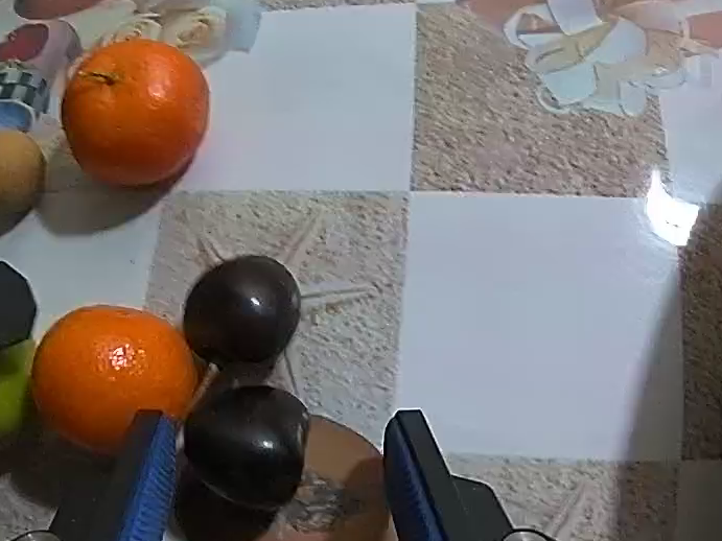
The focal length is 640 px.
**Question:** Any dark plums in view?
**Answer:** yes

